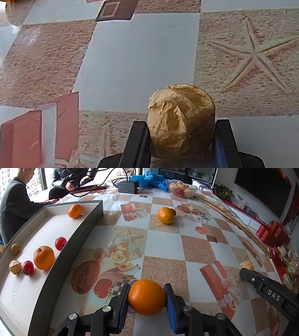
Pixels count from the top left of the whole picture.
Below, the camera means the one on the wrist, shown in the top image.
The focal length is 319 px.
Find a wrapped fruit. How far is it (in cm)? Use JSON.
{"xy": [181, 127], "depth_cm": 10.3}
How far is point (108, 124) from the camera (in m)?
0.143
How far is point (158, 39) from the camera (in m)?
0.173
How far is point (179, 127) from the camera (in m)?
0.104
